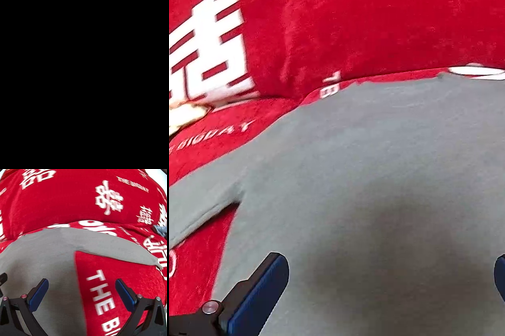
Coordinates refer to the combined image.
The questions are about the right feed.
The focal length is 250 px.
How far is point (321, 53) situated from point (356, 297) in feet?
1.213

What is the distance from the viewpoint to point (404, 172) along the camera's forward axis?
0.230 m

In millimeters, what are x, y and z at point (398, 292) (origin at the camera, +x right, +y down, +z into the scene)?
(42, 92, 161)

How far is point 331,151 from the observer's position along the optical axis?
28.3cm

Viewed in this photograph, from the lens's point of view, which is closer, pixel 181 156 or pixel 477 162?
pixel 477 162

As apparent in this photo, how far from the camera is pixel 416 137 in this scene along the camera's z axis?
259 mm

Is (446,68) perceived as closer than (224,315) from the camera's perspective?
No

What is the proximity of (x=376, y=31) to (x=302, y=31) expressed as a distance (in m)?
0.126

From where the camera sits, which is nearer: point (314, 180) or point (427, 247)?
point (427, 247)

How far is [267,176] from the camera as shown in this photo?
287 millimetres

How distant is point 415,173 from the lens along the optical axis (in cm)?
22.4

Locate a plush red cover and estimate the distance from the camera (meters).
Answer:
(388,10), 0.312 meters

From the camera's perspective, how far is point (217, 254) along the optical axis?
0.896 feet

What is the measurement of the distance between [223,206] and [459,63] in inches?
15.98

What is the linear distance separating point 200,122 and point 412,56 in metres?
0.472

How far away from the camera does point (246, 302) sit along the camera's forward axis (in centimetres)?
7.6

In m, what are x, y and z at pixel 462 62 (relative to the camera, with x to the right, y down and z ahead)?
(0.195, -0.178, 0.341)

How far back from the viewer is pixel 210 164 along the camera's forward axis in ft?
1.213
